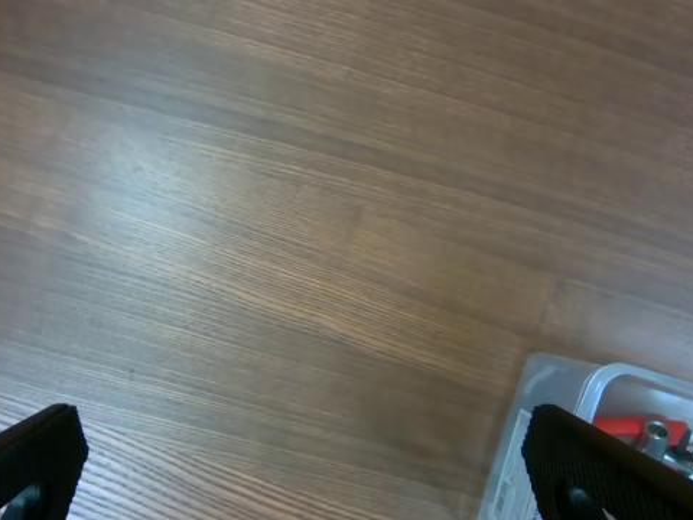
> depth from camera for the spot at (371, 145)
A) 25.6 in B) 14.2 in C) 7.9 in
B
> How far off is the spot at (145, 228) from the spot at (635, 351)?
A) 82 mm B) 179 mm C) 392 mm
C
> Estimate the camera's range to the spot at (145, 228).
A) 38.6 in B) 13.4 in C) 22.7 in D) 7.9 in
B
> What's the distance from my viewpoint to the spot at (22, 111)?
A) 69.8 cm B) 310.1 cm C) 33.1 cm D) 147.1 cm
C
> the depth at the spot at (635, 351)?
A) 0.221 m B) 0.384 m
B
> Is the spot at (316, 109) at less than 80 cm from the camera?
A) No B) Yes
B
